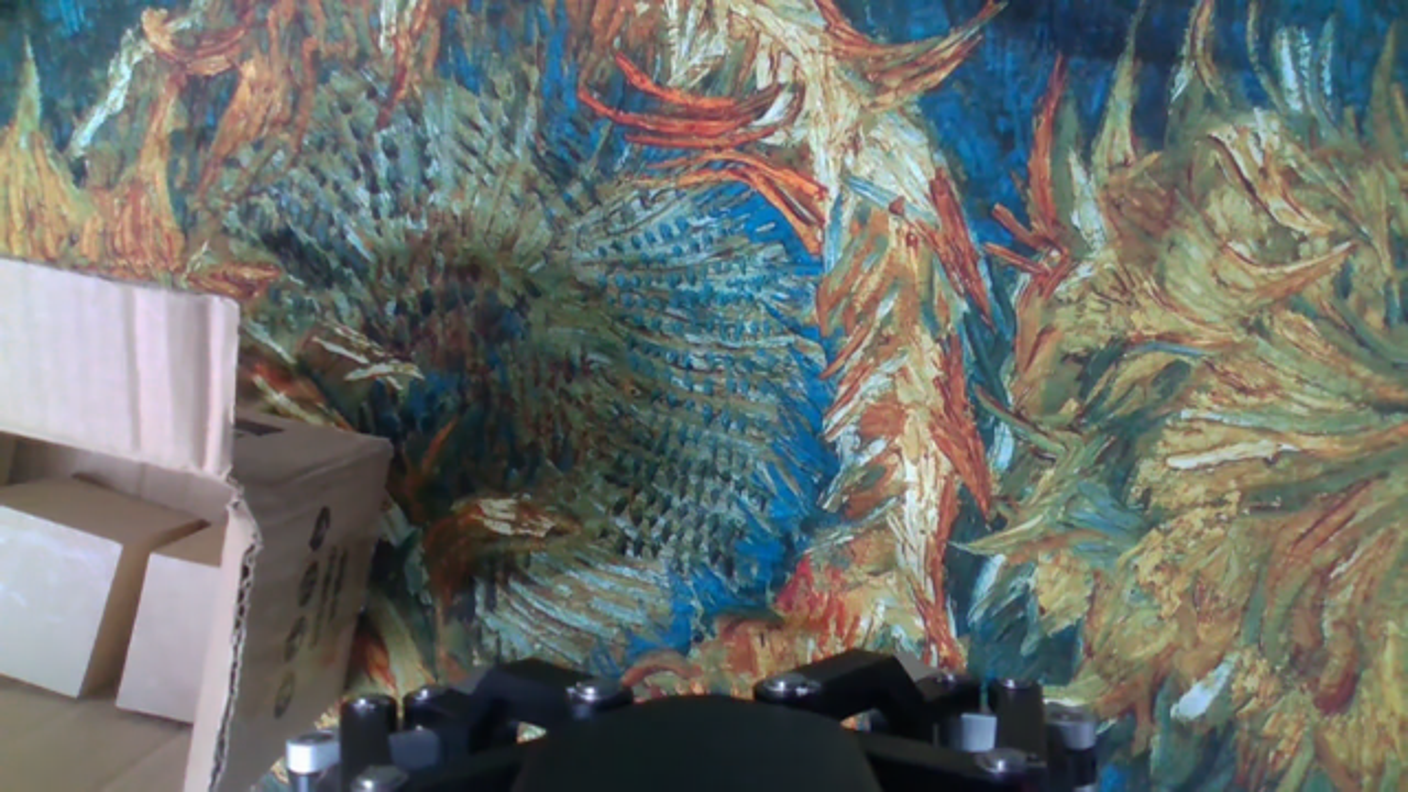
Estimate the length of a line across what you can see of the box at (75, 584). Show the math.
Actual size ≈ 7.7 cm
Edge pixels: (44, 688), (106, 488)
Apparent size = sqrt((106 - 44)^2 + (688 - 488)^2) = 209 px
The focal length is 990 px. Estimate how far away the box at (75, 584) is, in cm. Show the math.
Depth = focal length * actual size / apparent size = 990 * 7.7 / 209 = 36.5 cm
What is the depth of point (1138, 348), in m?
0.43
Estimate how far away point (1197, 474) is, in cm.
42.8
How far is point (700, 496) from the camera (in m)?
0.42
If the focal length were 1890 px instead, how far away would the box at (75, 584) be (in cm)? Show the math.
Depth = focal length * actual size / apparent size = 1890 * 7.7 / 209 = 69.6 cm
